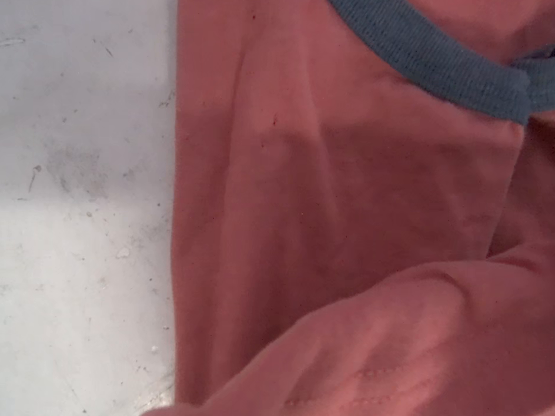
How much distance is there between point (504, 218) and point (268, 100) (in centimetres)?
10.2

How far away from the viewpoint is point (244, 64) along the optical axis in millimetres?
141

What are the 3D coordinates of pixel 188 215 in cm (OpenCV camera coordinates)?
(-3.4, 0.3, 14.6)

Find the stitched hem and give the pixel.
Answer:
(349, 399)

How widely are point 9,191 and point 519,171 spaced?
195 millimetres

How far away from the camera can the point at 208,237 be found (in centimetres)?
14.7

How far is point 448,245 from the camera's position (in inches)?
6.20

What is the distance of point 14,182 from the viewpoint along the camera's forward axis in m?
0.139

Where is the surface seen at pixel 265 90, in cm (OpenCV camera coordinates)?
(-0.5, -3.7, 14.0)

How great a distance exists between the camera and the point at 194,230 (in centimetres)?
14.7

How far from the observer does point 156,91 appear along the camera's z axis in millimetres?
146

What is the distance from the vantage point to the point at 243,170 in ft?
0.465

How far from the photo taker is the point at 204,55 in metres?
0.141

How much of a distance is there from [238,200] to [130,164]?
4.4 centimetres

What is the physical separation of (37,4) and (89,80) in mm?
27
